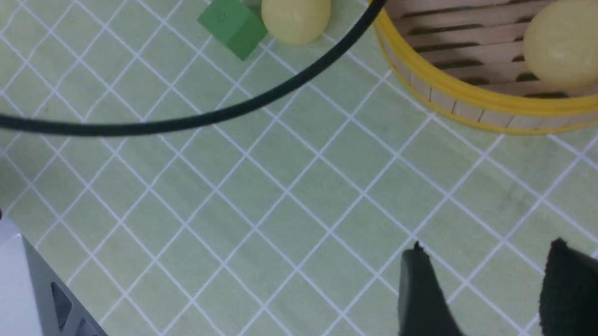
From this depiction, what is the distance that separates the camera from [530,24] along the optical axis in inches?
11.22

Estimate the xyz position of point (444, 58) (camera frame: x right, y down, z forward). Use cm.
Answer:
(10.3, -7.8, 31.8)

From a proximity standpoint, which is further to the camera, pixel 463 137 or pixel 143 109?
pixel 143 109

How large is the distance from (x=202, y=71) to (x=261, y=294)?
0.20m

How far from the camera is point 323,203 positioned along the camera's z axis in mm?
352

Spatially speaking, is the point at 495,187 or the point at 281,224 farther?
the point at 281,224

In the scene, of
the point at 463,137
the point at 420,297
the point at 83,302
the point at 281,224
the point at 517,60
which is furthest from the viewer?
the point at 83,302

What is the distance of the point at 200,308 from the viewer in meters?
0.36

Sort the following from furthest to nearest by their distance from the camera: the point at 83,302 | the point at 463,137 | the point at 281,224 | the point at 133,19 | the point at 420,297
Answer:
1. the point at 133,19
2. the point at 83,302
3. the point at 281,224
4. the point at 463,137
5. the point at 420,297

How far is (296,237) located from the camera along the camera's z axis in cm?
35.3

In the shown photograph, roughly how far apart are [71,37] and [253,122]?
0.21m

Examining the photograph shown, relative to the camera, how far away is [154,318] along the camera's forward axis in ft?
1.23

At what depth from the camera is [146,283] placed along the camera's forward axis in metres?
0.38

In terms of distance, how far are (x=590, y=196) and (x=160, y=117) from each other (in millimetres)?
342

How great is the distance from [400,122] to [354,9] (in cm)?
10.3

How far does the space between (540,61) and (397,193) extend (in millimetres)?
129

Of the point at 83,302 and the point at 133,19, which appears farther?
the point at 133,19

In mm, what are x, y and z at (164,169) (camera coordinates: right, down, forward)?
(-117, 1, 394)

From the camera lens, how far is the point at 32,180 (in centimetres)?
43.0

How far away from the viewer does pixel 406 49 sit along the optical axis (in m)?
0.29

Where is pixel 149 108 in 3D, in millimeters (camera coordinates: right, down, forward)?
(-134, -53, 408)

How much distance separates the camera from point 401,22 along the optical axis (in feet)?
1.09

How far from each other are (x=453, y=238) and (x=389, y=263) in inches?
1.95
